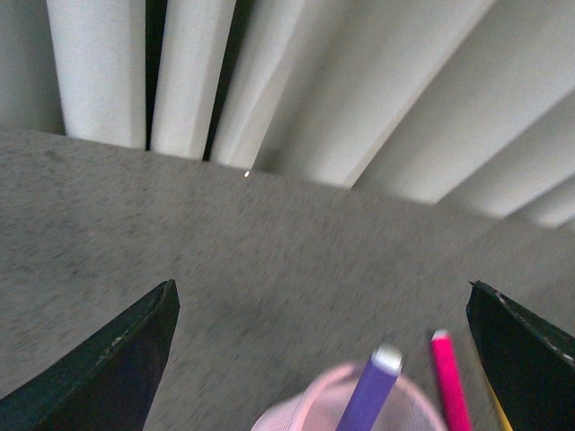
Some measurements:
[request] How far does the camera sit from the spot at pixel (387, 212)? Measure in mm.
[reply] The camera sees the spot at pixel (387, 212) at a depth of 432 mm.
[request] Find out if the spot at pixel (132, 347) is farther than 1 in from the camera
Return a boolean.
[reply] true
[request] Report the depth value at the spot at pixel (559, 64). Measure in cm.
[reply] The spot at pixel (559, 64) sits 31.2 cm from the camera.
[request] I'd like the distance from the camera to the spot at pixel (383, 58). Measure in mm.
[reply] The camera sees the spot at pixel (383, 58) at a depth of 311 mm.
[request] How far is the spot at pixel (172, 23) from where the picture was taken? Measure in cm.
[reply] Seen from the camera, the spot at pixel (172, 23) lies at a depth of 25.6 cm.
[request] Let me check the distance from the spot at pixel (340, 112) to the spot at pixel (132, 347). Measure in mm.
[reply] The spot at pixel (340, 112) and the spot at pixel (132, 347) sit about 332 mm from each other.
